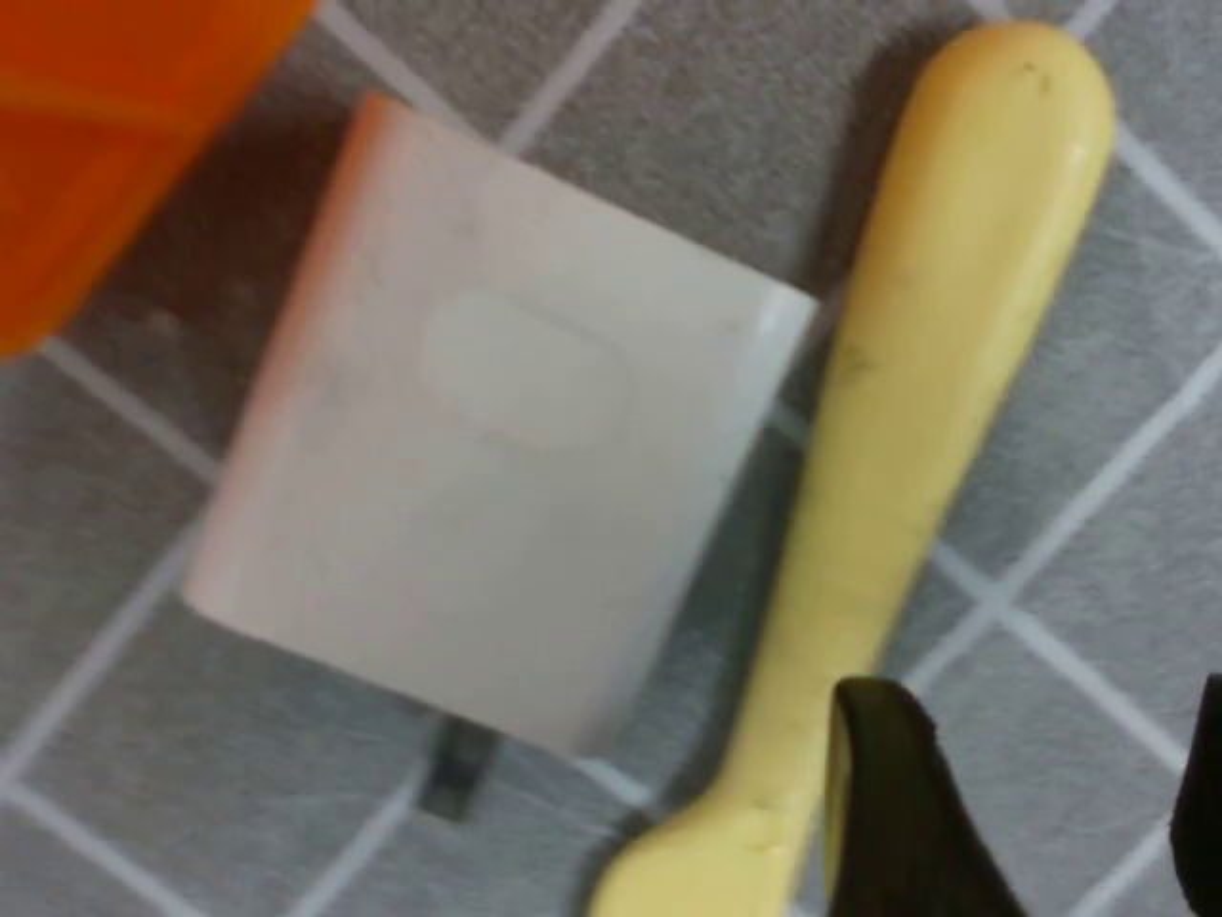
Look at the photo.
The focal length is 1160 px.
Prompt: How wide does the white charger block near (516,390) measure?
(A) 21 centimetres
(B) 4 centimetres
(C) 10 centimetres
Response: B

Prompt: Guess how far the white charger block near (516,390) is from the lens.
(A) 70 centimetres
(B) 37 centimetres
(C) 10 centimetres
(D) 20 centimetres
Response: C

